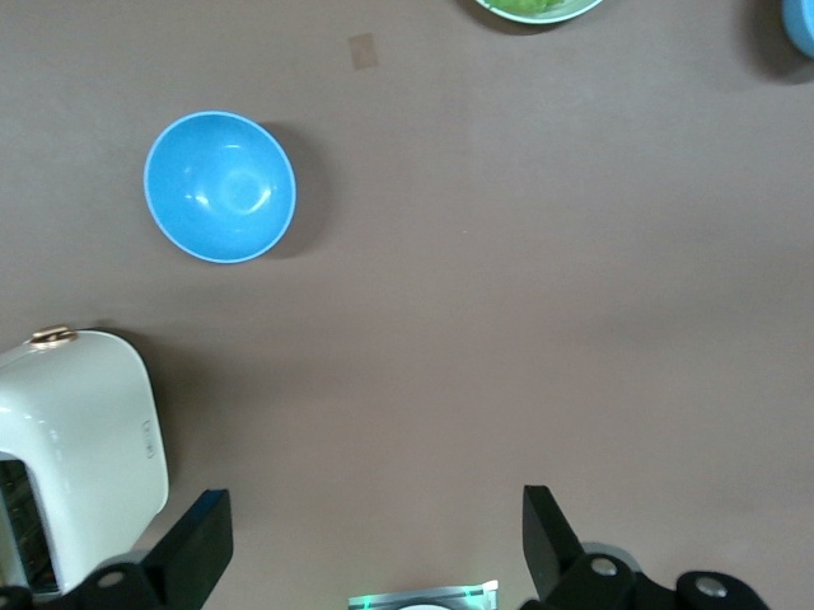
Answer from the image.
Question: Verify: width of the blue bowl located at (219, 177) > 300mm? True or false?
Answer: false

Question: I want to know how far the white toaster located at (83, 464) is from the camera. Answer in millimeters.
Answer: Around 422mm.

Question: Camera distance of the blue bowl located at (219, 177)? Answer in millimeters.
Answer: Somewhere near 481mm.

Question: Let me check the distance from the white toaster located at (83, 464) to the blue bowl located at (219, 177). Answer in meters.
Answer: They're about 0.287m apart.

